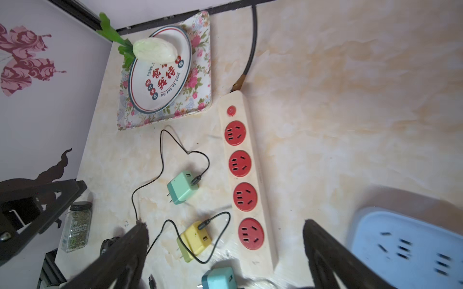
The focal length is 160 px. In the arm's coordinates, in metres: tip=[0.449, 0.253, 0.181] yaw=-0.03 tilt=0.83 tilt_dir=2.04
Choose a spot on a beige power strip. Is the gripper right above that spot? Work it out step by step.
Beige power strip: at (253, 225)
Where the gripper would land: (278, 202)
Offset right in the picture ≈ -0.029 m
Offset up in the picture ≈ -0.027 m
Picture right, in the arm's axes = (cos(yaw), sin(yaw)) = (cos(-0.03), sin(-0.03)) = (1.000, -0.030)
Picture up, in the arm's axes = (-sin(yaw), cos(yaw)) = (0.030, 1.000)
Move = offset right * picture right + offset up * picture up = -0.029 * (1.000, -0.030) + (-0.027) * (0.030, 1.000) = (-0.030, -0.026) m
Target = tip + move = (0.449, 0.253) + (-0.030, -0.026) = (0.419, 0.227) m
Distance to move = sqrt((-0.030)^2 + (-0.026)^2) = 0.040 m
Lined up (within 0.02 m)? 0.040 >= 0.02, so no
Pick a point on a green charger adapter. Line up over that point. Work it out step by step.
Green charger adapter: at (182, 187)
Where the gripper would land: (278, 202)
Offset right in the picture ≈ -0.162 m
Offset up in the picture ≈ 0.017 m
Picture right, in the arm's axes = (cos(yaw), sin(yaw)) = (cos(-0.03), sin(-0.03)) = (1.000, -0.030)
Picture up, in the arm's axes = (-sin(yaw), cos(yaw)) = (0.030, 1.000)
Move = offset right * picture right + offset up * picture up = -0.162 * (1.000, -0.030) + 0.017 * (0.030, 1.000) = (-0.161, 0.022) m
Target = tip + move = (0.449, 0.253) + (-0.161, 0.022) = (0.288, 0.275) m
Distance to move = sqrt((-0.161)^2 + 0.022^2) = 0.162 m
Lined up to begin with (within 0.02 m)? 0.162 >= 0.02, so no
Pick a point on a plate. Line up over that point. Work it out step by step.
Plate: at (156, 81)
Where the gripper would land: (278, 202)
Offset right in the picture ≈ -0.266 m
Offset up in the picture ≈ 0.246 m
Picture right, in the arm's axes = (cos(yaw), sin(yaw)) = (cos(-0.03), sin(-0.03)) = (1.000, -0.030)
Picture up, in the arm's axes = (-sin(yaw), cos(yaw)) = (0.030, 1.000)
Move = offset right * picture right + offset up * picture up = -0.266 * (1.000, -0.030) + 0.246 * (0.030, 1.000) = (-0.259, 0.254) m
Target = tip + move = (0.449, 0.253) + (-0.259, 0.254) = (0.190, 0.507) m
Distance to move = sqrt((-0.259)^2 + 0.254^2) = 0.363 m
Lined up to begin with (within 0.02 m)? 0.363 >= 0.02, so no
